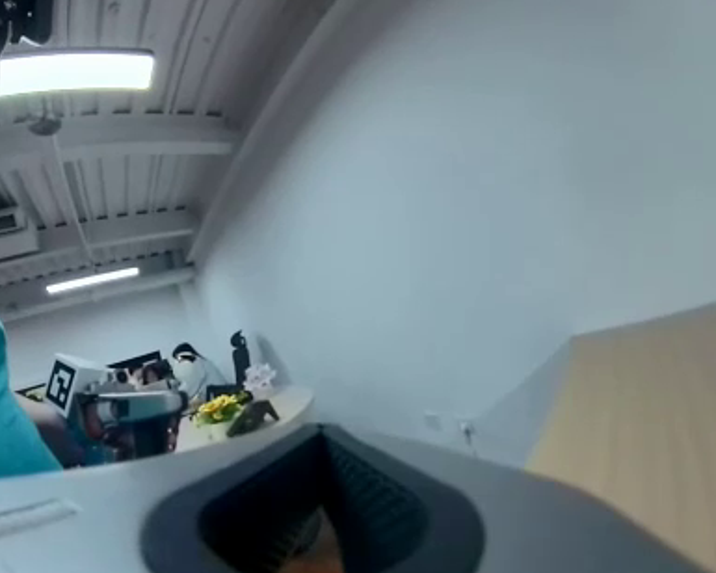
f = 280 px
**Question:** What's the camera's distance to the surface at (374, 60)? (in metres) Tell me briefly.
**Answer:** The distance between the lens and the surface at (374, 60) is 1.148 m.

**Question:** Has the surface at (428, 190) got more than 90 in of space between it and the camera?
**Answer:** No

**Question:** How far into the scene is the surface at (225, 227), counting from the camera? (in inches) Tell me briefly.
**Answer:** Looking through the camera, the surface at (225, 227) is about 104.0 in away.

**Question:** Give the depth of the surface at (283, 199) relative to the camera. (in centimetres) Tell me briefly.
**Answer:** The distance between the lens and the surface at (283, 199) is 186.1 cm.

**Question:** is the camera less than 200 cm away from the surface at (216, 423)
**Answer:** Yes

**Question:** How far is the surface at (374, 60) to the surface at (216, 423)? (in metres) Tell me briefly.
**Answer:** The Euclidean distance from the surface at (374, 60) to the surface at (216, 423) measures 1.722 m.

